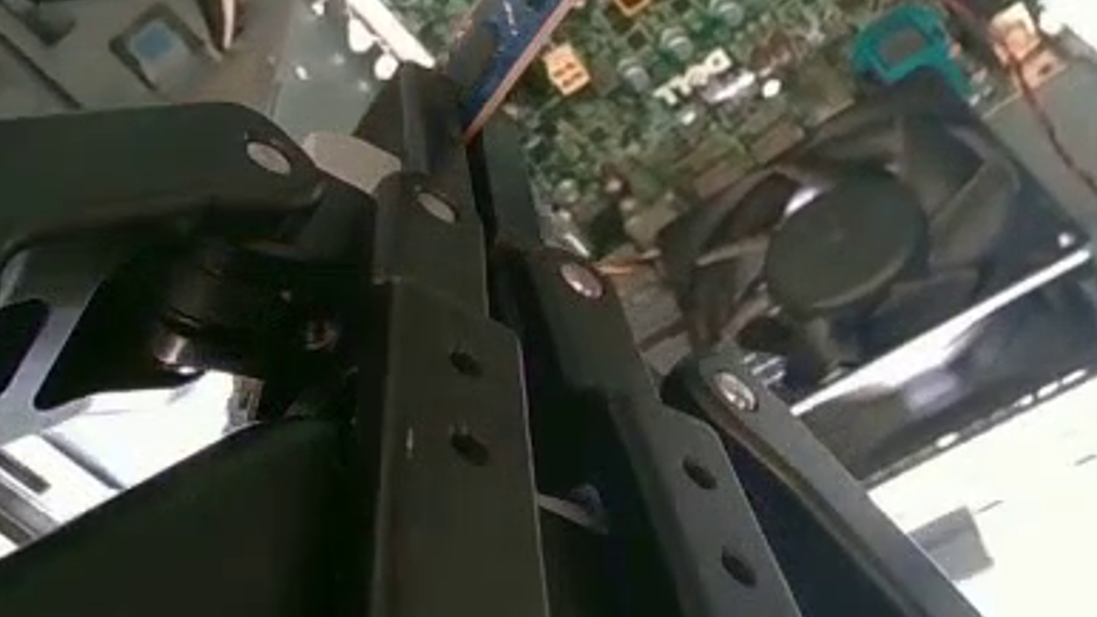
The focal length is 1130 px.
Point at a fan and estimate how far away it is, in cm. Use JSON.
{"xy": [893, 220], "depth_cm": 27.8}
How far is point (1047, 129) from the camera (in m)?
0.300
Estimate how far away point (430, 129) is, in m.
0.141
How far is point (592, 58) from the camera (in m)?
0.365
